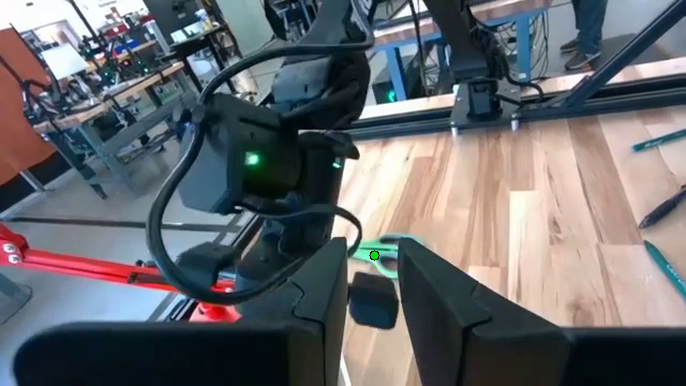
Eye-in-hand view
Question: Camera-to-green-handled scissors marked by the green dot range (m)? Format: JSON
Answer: {"answer_m": 0.479}

